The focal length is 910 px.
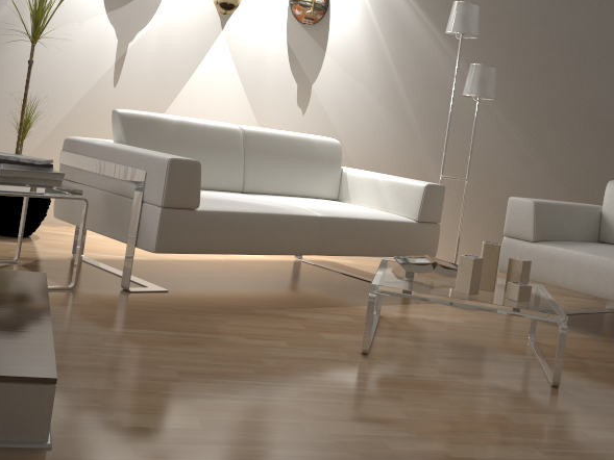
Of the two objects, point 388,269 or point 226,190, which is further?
point 226,190

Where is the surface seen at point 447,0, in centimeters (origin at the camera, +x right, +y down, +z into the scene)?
(94, -153, 593)

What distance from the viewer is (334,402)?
2711 millimetres

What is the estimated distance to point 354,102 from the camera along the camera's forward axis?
5.85m

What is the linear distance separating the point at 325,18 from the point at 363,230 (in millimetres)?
1834

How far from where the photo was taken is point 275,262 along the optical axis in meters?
5.19

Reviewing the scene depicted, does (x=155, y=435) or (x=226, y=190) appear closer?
(x=155, y=435)

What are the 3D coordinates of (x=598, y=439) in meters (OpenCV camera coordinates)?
(0.84, 0.60, 2.71)

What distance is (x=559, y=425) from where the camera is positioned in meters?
2.80

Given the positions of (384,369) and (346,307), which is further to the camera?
(346,307)

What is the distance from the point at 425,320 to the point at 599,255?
0.89m

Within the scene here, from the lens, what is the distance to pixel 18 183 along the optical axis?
3.55 m

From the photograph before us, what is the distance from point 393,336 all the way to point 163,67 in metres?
2.56

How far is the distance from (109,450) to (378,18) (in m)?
4.24

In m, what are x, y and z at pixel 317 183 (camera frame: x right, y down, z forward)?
(0.06, -0.26, 5.06)

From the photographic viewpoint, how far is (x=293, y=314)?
385 centimetres

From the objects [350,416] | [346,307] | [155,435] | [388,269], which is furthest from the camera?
[346,307]

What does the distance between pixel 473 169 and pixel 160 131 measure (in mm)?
2573

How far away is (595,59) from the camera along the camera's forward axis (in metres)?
6.33

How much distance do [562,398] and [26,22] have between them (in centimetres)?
368

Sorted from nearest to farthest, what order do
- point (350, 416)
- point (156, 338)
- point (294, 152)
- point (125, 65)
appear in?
point (350, 416) < point (156, 338) < point (294, 152) < point (125, 65)

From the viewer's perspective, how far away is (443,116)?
19.8 feet

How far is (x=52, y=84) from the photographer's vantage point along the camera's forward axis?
209 inches
